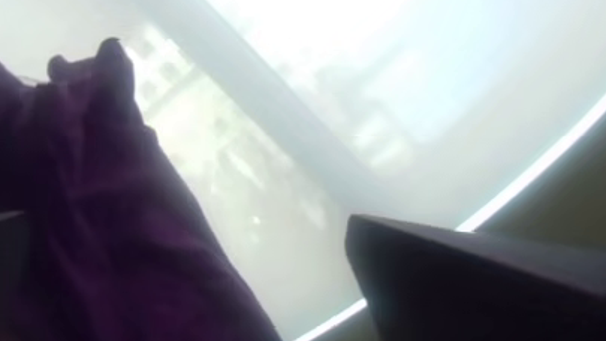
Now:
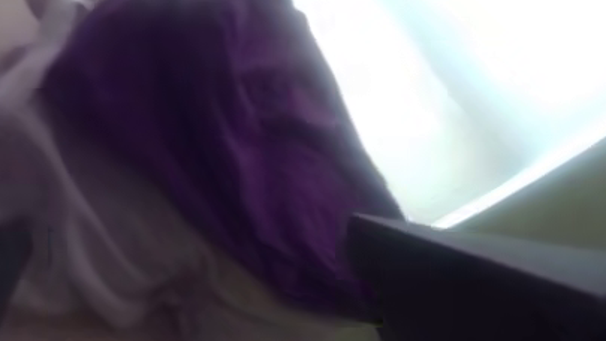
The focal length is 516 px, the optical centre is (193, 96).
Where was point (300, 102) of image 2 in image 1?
[151, 225]
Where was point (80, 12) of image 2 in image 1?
out of view
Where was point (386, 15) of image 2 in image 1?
[253, 122]
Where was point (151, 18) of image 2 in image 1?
out of view
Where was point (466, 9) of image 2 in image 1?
[335, 109]
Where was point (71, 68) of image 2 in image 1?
out of view
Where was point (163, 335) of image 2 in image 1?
out of view
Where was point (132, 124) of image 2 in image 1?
out of view
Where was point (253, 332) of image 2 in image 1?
out of view
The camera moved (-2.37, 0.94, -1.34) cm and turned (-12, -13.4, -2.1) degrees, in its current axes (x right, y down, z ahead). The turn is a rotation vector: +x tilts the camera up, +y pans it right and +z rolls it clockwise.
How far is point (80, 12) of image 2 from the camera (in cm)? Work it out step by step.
Same point in image 1: out of view, so can't triangulate
Depth by eye: about 30.3 cm
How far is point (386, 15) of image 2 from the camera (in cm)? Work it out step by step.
Same point in image 1: (253, 122)
Lens distortion: too large to triangulate
Depth by eye: about 64.8 cm
